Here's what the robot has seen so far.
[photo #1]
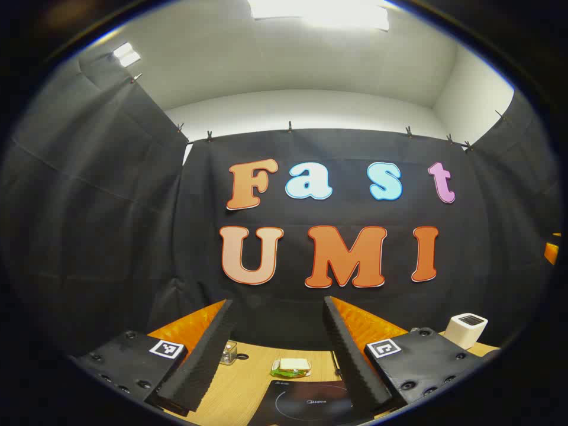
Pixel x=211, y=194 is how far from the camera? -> roughly 1.003 m
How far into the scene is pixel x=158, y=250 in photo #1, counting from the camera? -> roughly 0.751 m
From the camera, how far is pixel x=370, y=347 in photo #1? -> roughly 0.062 m
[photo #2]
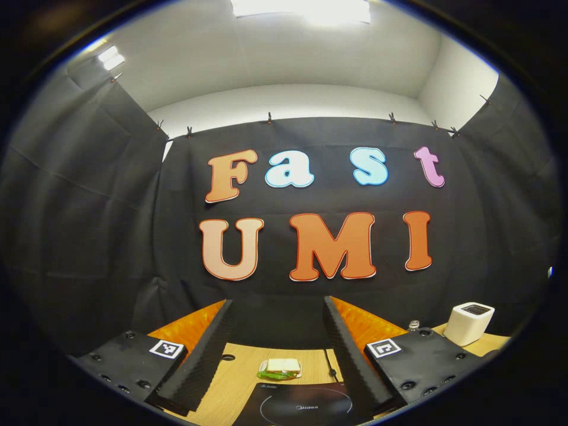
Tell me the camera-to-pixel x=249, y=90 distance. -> roughly 1.738 m
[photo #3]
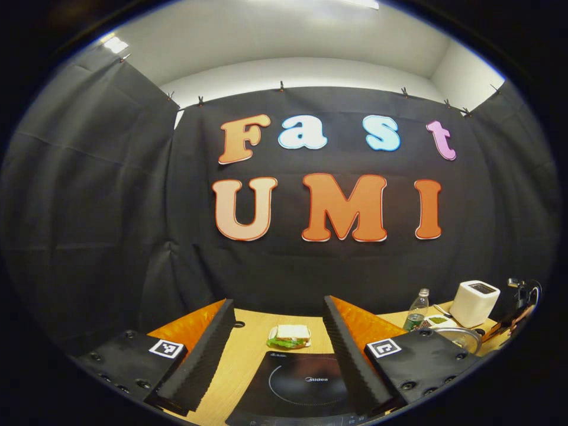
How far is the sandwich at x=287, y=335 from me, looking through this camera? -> roughly 0.470 m
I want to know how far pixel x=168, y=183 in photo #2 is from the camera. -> roughly 0.943 m
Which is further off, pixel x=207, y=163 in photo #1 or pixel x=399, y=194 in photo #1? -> pixel x=207, y=163 in photo #1
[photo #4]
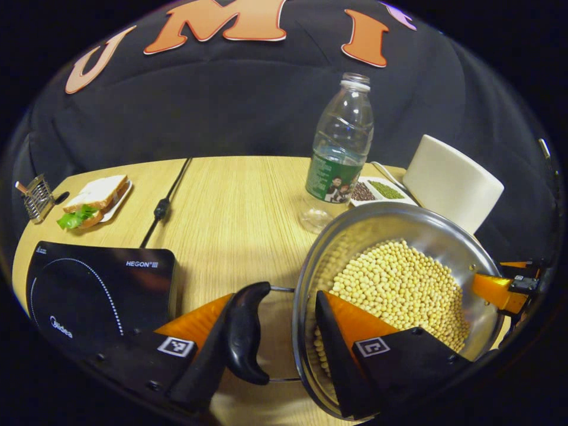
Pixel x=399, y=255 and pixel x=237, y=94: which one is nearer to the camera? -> pixel x=399, y=255
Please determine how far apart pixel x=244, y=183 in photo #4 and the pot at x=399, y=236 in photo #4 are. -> roughly 0.261 m
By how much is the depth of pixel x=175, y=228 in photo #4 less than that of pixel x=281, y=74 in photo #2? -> 1.387 m
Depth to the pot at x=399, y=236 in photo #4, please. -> roughly 0.212 m
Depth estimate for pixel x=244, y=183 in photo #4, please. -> roughly 0.320 m
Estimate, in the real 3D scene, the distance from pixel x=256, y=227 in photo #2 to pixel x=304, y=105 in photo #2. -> roughly 1.536 m
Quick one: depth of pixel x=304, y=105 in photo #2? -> roughly 1.584 m
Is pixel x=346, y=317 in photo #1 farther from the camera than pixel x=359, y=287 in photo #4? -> no
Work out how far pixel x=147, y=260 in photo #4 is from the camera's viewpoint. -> roughly 0.138 m
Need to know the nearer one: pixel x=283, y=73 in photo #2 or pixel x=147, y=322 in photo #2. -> pixel x=147, y=322 in photo #2
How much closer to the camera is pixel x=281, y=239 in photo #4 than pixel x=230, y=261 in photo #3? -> 0.554 m
